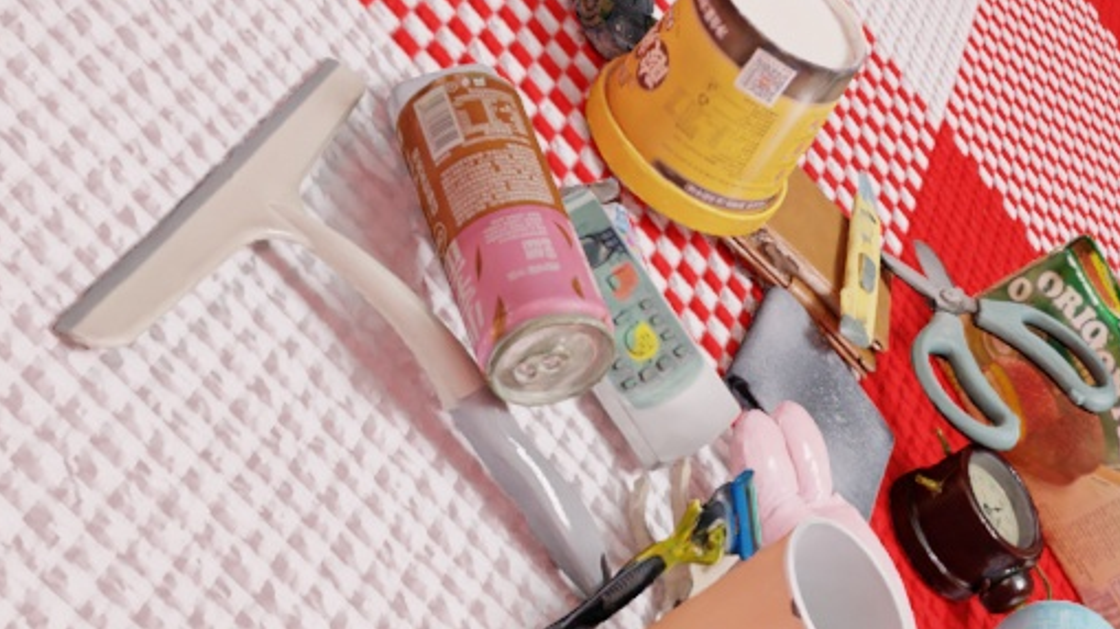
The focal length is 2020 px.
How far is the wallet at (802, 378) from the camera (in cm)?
110.9
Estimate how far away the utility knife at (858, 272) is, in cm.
117.6
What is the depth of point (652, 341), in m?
0.947
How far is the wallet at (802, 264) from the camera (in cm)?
117.2
